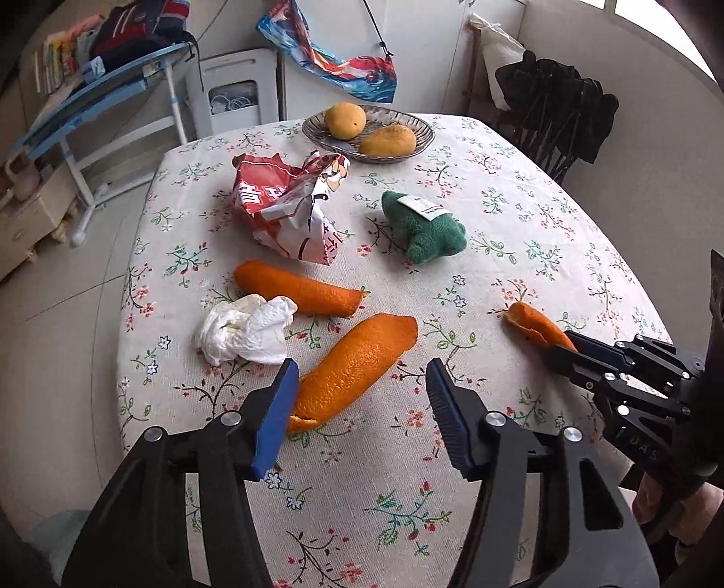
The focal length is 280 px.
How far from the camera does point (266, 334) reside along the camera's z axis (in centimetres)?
13.5

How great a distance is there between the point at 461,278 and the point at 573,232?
181 millimetres

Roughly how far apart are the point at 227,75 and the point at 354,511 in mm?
1210

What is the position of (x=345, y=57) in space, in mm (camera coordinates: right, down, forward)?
(-59, -932, 808)

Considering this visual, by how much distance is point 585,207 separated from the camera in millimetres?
964

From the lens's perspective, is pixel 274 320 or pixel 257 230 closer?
pixel 274 320

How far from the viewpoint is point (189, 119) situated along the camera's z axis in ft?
2.700

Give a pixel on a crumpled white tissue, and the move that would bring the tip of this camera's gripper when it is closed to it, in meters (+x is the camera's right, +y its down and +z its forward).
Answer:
[247, 330], offset (-0.055, -0.017, -0.001)

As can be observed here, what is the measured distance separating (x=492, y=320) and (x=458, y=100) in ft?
4.844

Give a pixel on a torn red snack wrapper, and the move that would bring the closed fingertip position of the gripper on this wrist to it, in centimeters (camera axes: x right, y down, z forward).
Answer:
(289, 208), offset (-4.0, -8.3, 1.9)

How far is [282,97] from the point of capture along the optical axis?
35.47 inches

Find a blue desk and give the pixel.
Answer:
(90,100)

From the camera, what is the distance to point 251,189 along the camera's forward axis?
0.596ft

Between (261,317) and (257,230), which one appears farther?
(257,230)

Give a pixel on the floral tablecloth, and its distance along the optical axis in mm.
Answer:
(521, 216), 240 mm

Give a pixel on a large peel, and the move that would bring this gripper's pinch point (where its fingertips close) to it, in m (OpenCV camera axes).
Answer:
(356, 362), offset (-0.001, -0.003, -0.004)

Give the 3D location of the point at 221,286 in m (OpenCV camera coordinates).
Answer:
(-0.090, -0.005, 0.167)

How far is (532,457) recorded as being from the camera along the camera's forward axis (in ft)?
0.181

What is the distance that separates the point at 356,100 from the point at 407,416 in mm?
1257

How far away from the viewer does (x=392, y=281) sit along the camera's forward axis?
0.182m

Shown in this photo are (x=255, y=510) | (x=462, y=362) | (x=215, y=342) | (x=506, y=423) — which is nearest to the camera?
(x=506, y=423)

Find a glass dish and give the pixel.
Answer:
(424,137)

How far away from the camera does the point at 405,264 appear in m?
0.191
